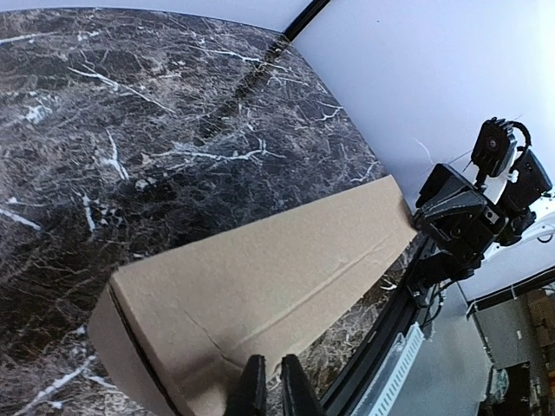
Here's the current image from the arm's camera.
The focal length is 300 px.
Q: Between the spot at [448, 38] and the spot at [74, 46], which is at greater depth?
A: the spot at [448, 38]
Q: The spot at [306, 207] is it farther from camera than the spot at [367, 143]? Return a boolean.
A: false
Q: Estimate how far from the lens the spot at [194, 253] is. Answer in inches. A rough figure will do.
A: 4 inches
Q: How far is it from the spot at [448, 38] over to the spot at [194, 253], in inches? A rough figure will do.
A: 32 inches
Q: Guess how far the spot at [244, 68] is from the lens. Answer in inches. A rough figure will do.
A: 22 inches
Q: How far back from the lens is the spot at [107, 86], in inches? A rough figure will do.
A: 13 inches
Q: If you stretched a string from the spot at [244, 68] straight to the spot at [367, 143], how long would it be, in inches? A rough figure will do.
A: 15 inches
